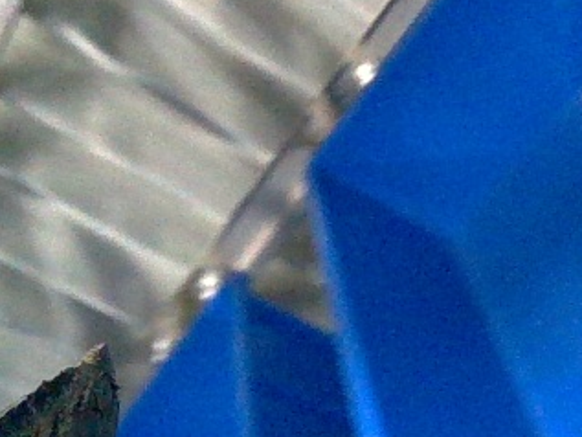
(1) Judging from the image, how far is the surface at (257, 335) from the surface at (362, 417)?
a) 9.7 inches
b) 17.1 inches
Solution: a
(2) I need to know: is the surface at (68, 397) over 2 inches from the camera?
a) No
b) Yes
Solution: b
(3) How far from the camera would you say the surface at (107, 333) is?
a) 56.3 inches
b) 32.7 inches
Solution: a
